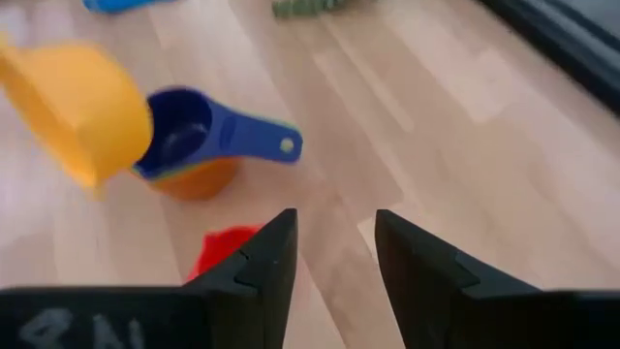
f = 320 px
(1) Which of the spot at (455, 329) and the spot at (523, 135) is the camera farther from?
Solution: spot at (523, 135)
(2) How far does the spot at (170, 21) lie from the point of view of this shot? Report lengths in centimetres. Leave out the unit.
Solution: 38.0
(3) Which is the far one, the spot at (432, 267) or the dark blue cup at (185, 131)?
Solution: dark blue cup at (185, 131)
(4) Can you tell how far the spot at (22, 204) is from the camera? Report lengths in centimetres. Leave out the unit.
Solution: 28.6
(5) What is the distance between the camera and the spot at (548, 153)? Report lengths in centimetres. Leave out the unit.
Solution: 25.6
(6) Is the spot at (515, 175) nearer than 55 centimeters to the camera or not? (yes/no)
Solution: Yes.
